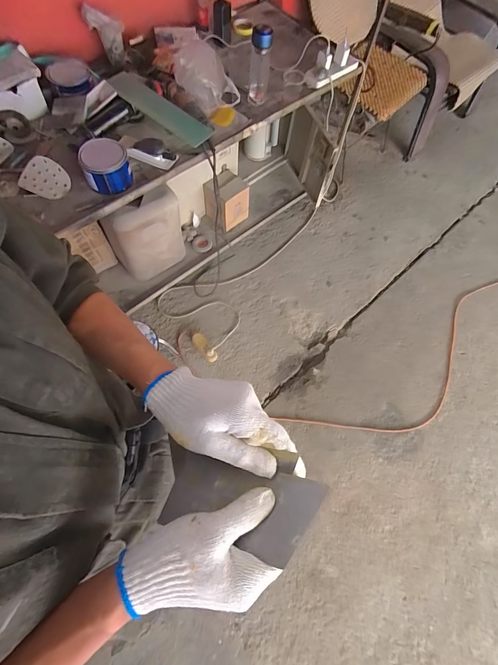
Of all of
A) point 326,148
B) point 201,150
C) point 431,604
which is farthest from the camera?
point 326,148

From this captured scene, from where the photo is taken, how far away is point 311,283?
1.724 metres

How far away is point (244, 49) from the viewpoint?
132.8 cm

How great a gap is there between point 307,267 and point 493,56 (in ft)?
5.701

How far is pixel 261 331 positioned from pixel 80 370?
1.361 meters

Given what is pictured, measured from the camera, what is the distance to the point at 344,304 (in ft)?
5.630

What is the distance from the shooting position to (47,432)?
0.854 feet

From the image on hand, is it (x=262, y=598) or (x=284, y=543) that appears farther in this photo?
(x=262, y=598)

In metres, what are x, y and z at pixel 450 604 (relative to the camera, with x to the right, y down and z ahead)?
(0.728, 0.980, 1.166)

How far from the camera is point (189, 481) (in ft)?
1.044

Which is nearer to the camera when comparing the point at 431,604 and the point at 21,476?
the point at 21,476

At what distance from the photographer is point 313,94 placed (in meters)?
1.233

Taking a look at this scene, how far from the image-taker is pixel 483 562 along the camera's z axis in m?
1.227

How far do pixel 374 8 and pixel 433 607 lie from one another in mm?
2845

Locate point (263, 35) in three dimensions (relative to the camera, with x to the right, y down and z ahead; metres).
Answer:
(0.045, -0.888, 0.967)

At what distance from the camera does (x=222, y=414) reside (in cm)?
28.8

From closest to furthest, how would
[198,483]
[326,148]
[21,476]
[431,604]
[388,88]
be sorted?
[21,476] < [198,483] < [431,604] < [326,148] < [388,88]

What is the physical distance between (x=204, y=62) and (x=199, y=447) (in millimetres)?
1329

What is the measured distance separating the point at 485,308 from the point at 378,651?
5.172ft

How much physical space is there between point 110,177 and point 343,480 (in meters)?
1.367

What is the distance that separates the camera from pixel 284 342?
160.7cm

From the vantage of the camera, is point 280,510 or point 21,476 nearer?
point 21,476

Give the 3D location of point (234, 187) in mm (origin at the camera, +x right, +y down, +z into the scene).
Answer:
(-71, -686, 1531)
